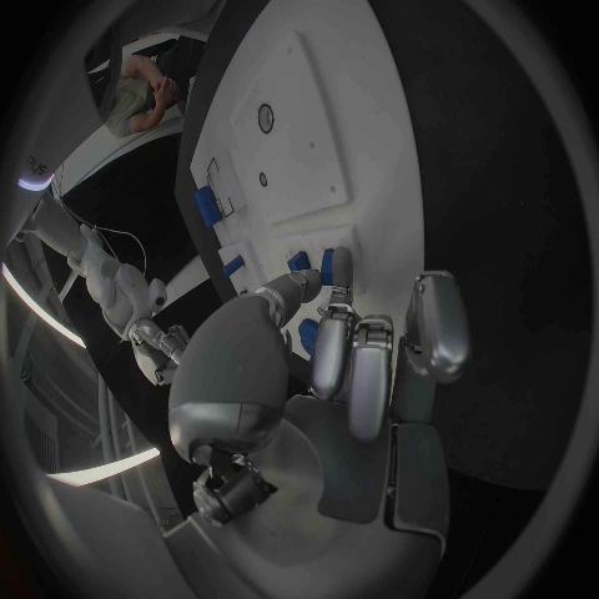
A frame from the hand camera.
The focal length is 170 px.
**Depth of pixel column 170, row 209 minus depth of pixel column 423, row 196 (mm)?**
900 mm

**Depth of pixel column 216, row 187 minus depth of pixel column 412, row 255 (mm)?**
109 mm

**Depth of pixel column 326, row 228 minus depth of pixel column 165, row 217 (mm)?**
-824 mm

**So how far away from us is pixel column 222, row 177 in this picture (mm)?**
184 mm

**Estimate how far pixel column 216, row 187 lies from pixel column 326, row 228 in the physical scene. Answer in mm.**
186 mm

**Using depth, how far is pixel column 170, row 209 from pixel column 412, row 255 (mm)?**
1490 mm

